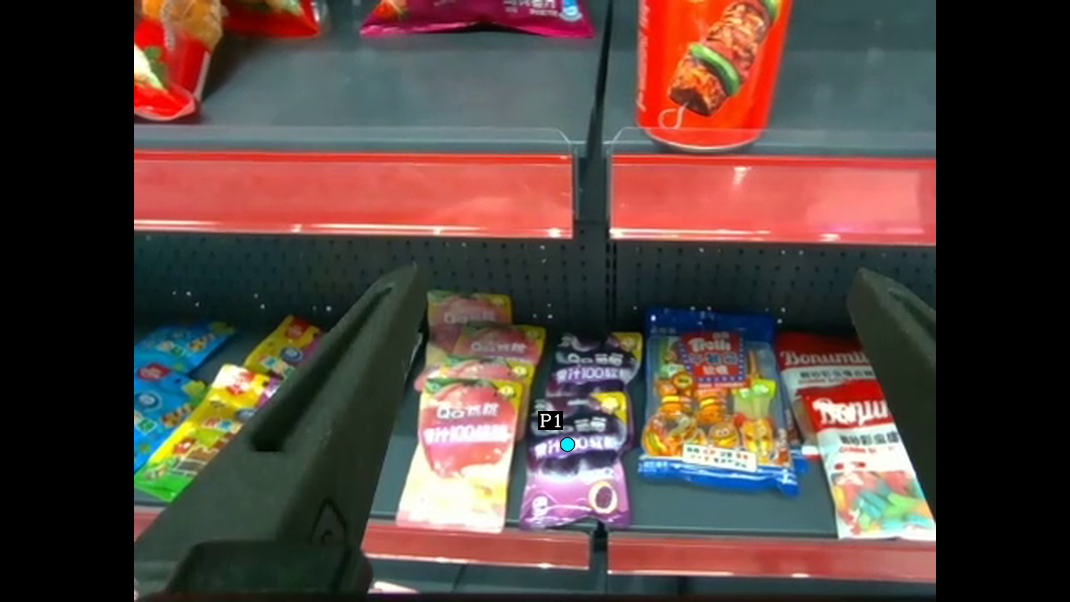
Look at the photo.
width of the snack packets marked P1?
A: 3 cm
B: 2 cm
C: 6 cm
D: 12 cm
D
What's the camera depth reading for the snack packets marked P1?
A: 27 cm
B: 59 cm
B
